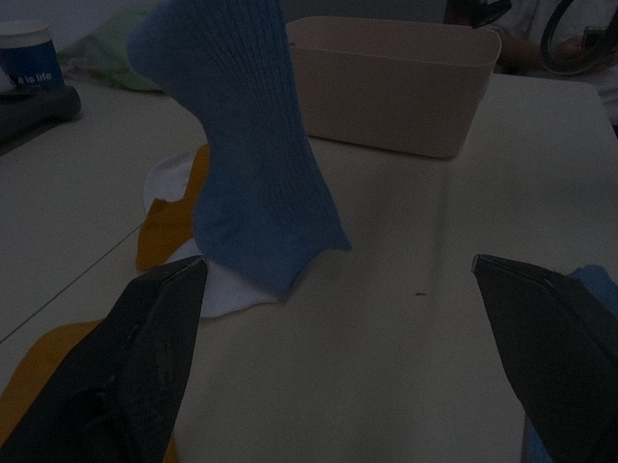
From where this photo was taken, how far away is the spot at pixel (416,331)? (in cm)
Roughly 23.1 centimetres.
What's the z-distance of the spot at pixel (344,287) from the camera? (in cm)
Roughly 26.0 centimetres.
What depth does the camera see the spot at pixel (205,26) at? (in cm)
Roughly 15.7 centimetres.
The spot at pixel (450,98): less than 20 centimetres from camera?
No.
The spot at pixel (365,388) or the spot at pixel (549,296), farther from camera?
The spot at pixel (365,388).
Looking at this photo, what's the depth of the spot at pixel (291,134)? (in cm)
Roughly 19.1 centimetres.
